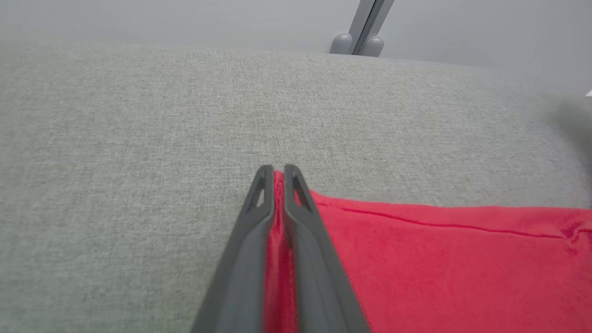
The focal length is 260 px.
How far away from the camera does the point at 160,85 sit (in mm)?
172

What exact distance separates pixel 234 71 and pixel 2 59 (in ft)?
0.558

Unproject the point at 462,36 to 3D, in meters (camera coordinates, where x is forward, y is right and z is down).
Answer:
(0.550, 0.359, -0.280)

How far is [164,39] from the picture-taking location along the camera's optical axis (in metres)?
0.457

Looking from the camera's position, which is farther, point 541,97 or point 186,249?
point 541,97

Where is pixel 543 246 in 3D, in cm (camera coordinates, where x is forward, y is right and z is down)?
(13.6, 12.9, 4.2)

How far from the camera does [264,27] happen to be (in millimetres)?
472

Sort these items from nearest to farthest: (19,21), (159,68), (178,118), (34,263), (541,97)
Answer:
(34,263) < (178,118) < (159,68) < (541,97) < (19,21)

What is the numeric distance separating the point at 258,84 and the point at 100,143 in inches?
4.25

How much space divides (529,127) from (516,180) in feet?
0.255

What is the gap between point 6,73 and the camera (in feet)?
0.520

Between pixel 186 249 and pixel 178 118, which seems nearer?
pixel 186 249

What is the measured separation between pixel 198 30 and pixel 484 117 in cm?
46.4

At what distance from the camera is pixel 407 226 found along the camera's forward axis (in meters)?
0.133

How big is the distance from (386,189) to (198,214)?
0.331 ft

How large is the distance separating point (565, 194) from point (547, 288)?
0.085 m

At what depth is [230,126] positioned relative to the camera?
0.158m

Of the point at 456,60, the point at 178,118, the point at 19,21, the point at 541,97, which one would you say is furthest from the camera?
the point at 456,60

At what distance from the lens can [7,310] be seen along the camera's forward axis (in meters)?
0.086

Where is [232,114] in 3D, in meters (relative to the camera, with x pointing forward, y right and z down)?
(0.164, -0.041, -0.033)

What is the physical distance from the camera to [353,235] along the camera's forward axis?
0.127 meters

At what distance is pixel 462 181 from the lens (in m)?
0.163

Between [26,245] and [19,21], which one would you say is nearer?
[26,245]
